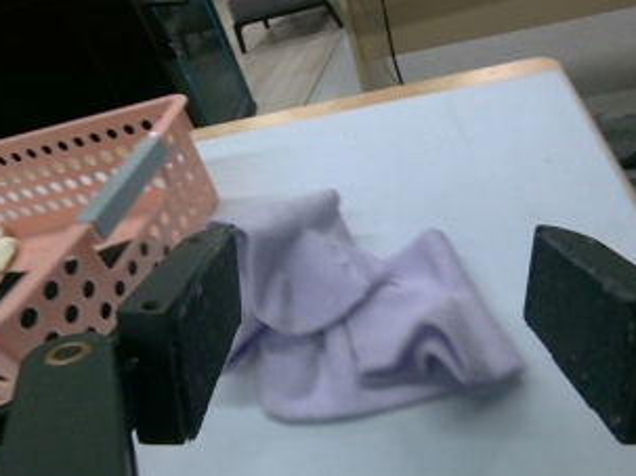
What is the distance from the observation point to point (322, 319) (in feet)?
0.689

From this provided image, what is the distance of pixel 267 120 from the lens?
507 mm

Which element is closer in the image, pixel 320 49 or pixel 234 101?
pixel 234 101

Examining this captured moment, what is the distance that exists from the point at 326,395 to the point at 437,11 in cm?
139.4

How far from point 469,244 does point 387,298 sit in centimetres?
6.1

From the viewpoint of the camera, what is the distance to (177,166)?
305mm

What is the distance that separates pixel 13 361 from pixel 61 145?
24.3 cm

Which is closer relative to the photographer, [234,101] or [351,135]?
[351,135]

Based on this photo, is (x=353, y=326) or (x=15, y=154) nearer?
(x=353, y=326)

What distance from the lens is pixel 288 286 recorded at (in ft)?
0.703

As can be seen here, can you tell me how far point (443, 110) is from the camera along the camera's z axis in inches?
14.13

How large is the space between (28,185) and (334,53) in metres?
2.515

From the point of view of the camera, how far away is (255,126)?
0.507m

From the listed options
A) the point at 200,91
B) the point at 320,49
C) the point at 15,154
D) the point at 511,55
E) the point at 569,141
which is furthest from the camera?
the point at 320,49

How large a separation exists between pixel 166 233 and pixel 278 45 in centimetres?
317.9

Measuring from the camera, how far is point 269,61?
2.936m

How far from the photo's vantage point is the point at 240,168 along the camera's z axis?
15.34 inches

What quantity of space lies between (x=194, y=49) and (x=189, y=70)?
0.348 ft

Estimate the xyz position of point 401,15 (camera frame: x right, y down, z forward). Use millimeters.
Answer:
(253, -668, 1343)

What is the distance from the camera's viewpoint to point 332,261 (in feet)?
0.724

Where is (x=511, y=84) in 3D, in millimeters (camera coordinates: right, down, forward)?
(156, -124, 357)

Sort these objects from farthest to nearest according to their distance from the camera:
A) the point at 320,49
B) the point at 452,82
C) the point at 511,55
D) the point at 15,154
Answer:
1. the point at 320,49
2. the point at 511,55
3. the point at 452,82
4. the point at 15,154

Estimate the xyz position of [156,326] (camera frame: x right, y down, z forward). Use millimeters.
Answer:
(-23, 13, 68)
